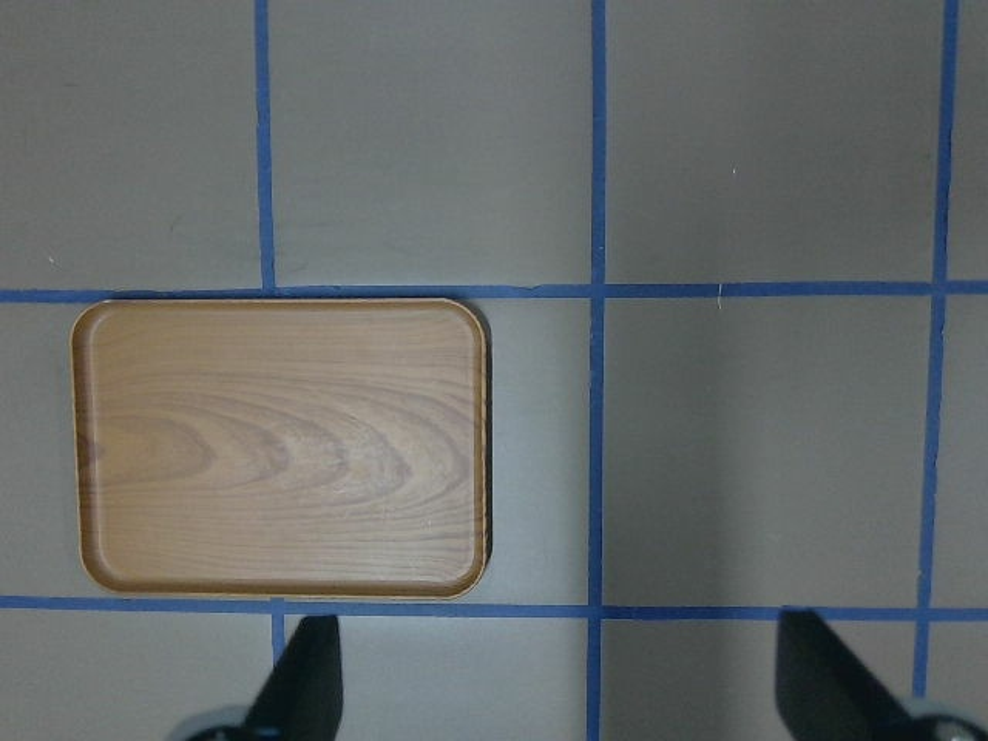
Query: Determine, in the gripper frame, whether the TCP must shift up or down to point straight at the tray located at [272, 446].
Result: down
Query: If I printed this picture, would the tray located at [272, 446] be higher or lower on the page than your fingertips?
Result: higher
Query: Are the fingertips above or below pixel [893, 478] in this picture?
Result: below
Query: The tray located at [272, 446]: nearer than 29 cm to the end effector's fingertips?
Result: no
